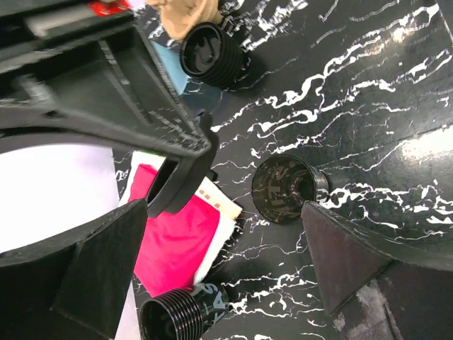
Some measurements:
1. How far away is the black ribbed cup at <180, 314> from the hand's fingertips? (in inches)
11.9 inches
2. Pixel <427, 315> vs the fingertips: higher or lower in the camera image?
lower
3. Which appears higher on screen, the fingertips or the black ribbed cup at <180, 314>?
the fingertips
